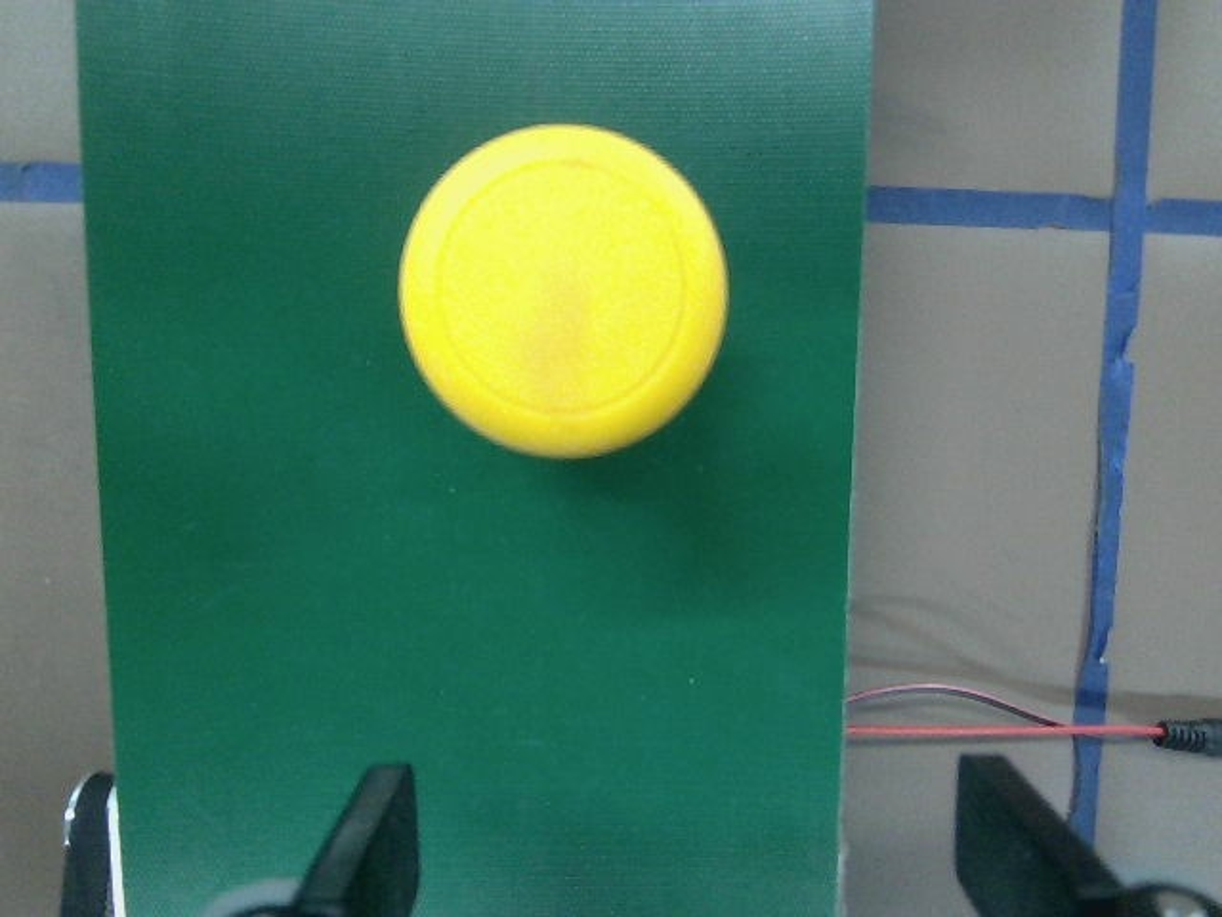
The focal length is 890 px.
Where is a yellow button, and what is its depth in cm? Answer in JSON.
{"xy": [562, 272], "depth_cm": 12.9}
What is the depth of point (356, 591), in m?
0.176
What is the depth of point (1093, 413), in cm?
25.6
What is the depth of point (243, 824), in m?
0.180
